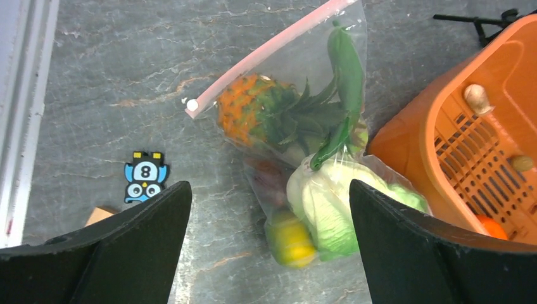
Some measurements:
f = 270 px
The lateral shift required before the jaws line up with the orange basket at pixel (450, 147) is 29.0 centimeters right.
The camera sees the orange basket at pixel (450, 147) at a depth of 43.8 centimeters.
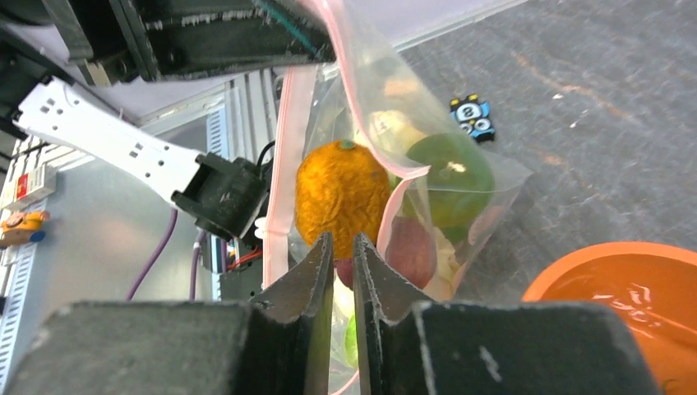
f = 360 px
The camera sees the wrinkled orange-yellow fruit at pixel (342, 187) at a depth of 16.7 centimeters.
